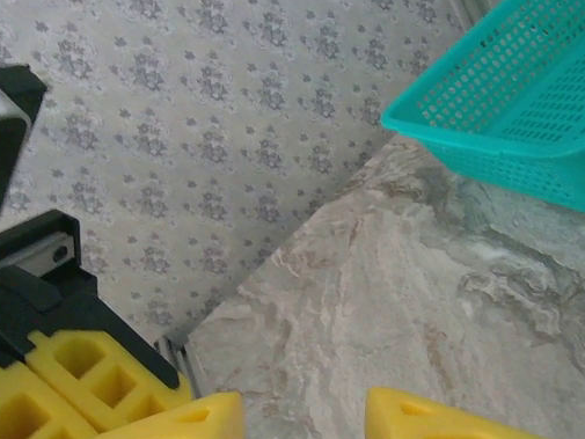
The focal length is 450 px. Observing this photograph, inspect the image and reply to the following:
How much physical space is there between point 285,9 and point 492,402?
56.0 cm

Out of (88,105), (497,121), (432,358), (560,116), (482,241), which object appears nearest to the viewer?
(432,358)

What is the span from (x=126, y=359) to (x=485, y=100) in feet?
1.733

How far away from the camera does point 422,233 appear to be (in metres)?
0.495

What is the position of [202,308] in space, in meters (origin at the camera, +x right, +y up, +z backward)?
(-0.143, -0.142, -0.712)

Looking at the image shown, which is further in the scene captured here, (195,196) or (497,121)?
(195,196)

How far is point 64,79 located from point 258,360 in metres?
0.416

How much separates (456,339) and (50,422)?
336 millimetres

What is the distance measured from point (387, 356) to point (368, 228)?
19.5 cm

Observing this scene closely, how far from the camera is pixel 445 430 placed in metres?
0.070

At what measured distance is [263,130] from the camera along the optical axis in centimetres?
67.8

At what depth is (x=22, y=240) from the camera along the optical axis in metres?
0.141

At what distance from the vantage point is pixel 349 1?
2.223ft

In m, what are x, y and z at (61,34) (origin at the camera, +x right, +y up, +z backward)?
(-0.276, 0.222, -0.552)

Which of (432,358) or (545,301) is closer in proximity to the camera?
(545,301)

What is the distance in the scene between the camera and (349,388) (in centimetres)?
40.4

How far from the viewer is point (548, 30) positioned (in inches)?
21.22

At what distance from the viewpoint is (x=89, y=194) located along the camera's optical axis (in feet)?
1.996

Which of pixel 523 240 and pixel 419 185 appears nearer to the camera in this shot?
pixel 523 240

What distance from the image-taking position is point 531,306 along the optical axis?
1.153 feet

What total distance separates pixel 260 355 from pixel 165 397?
1.355 ft

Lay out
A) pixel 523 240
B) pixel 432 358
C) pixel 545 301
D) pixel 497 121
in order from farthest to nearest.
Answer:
1. pixel 497 121
2. pixel 523 240
3. pixel 432 358
4. pixel 545 301

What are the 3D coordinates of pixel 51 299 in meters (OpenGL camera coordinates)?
(-0.065, -0.022, -0.122)
